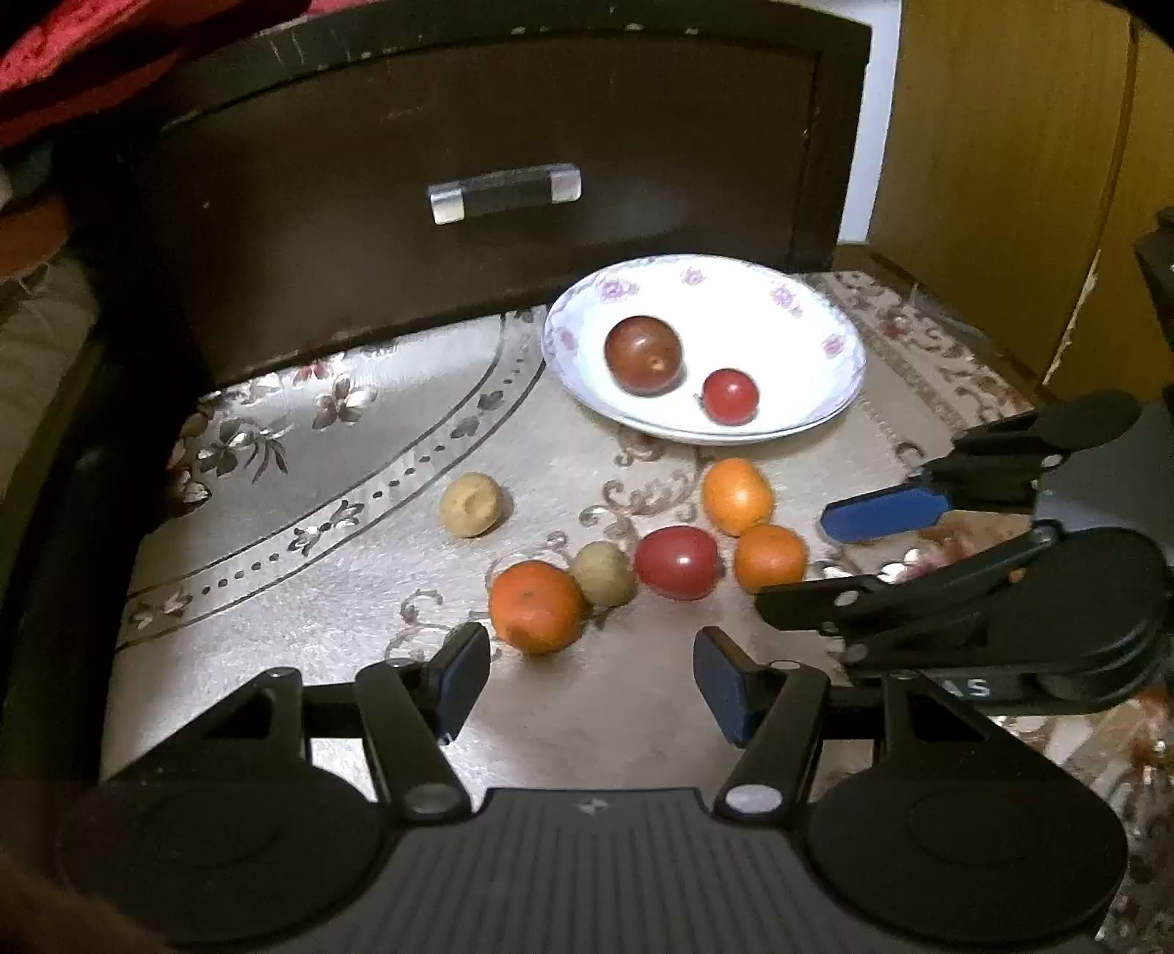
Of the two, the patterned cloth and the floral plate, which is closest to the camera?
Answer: the patterned cloth
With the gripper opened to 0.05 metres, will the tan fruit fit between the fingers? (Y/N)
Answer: Y
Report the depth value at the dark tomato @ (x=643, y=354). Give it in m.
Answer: 0.265 metres
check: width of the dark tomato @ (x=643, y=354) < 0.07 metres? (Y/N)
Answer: Y
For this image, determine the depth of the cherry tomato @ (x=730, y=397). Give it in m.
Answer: 0.257 metres
